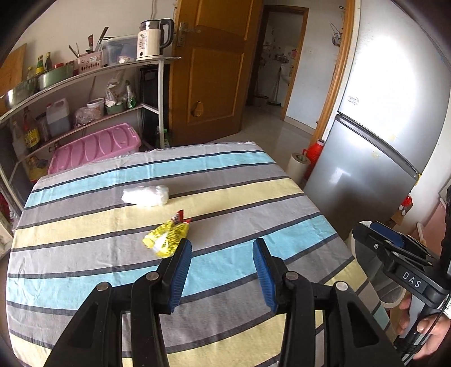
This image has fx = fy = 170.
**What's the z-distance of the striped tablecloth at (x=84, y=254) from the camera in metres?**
About 0.166 metres.

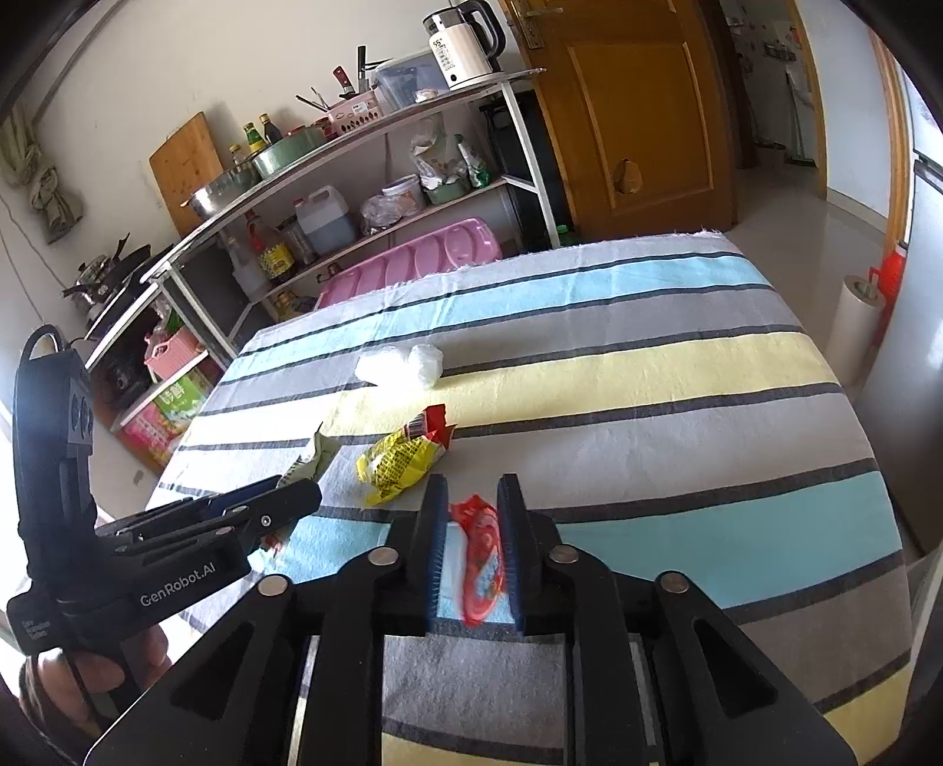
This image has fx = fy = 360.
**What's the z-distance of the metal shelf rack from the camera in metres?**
About 0.697 metres.

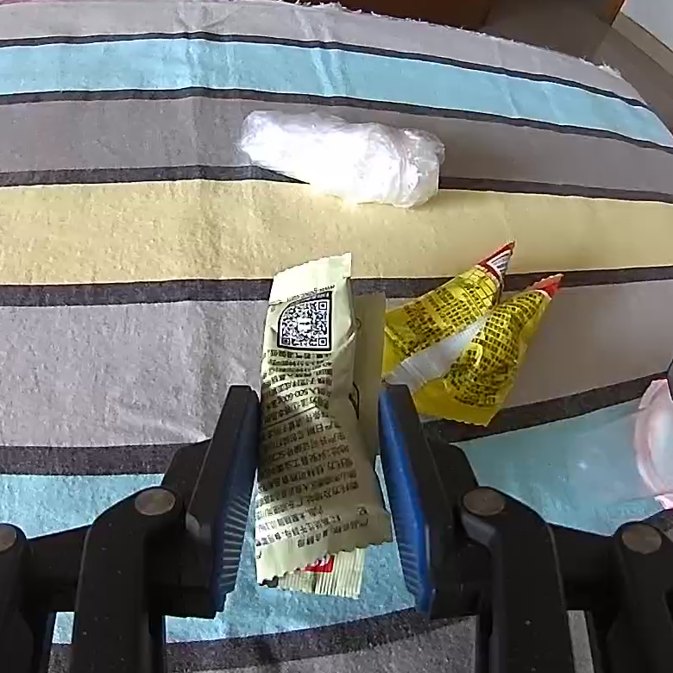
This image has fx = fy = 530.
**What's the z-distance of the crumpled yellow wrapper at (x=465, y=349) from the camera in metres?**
About 0.147 metres.

